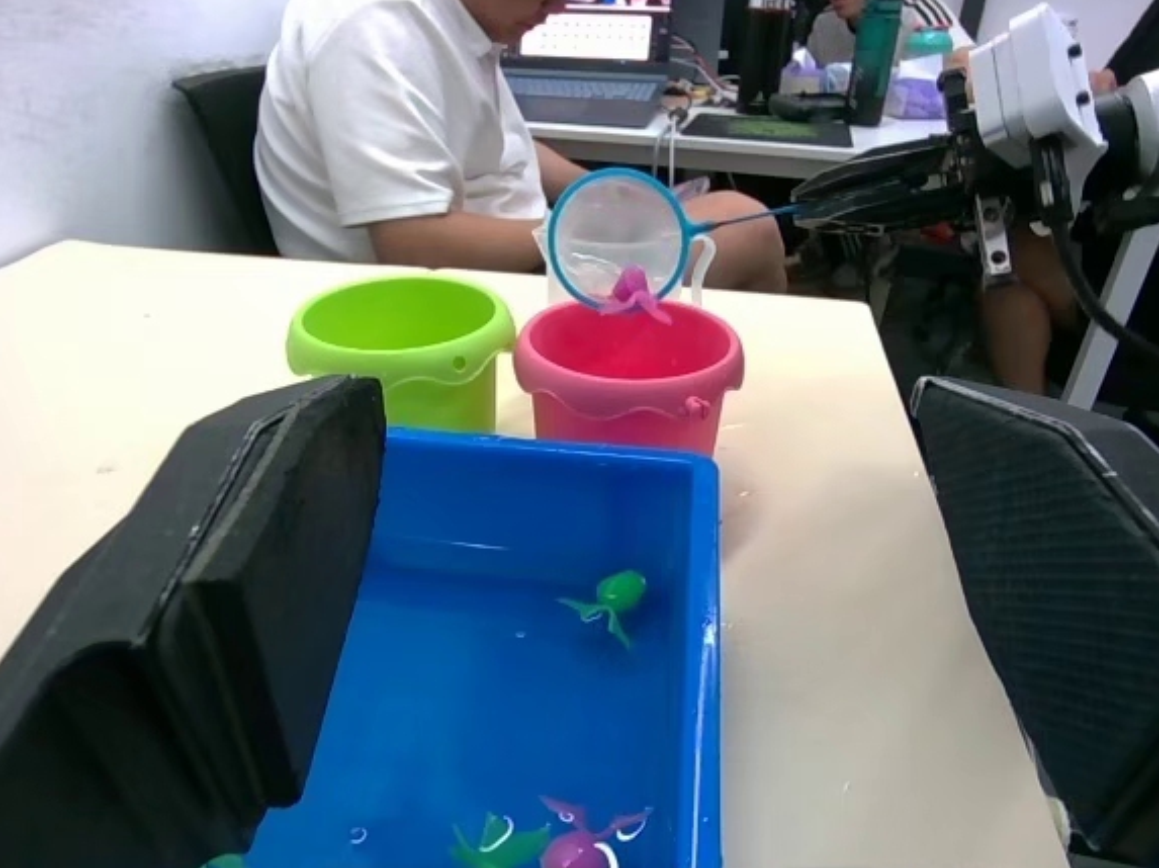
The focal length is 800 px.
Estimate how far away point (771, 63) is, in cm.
136.3
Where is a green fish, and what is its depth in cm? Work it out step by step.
Location: (621, 591)
Edges: (597, 619), (627, 571)
Size in pixels = √((627 - 597)² + (619 - 571)²) = 57 px
True size ≈ 2.5 cm
Depth = focal length · true size / size in pixels = 800 · 2.5 / 57 = 35.1 cm
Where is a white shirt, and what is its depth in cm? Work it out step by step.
Location: (391, 120)
Edges: (260, 132), (499, 69)
Size in pixels = √((499 - 260)² + (132 - 69)²) = 247 px
True size ≈ 29.4 cm
Depth = focal length · true size / size in pixels = 800 · 29.4 / 247 = 95.2 cm
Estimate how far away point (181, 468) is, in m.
0.068
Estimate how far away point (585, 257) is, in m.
0.438
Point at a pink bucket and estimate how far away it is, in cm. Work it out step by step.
Location: (634, 387)
Edges: (513, 361), (741, 383)
Size in pixels = √((741 - 513)² + (383 - 361)²) = 229 px
True size ≈ 10.9 cm
Depth = focal length · true size / size in pixels = 800 · 10.9 / 229 = 38.1 cm
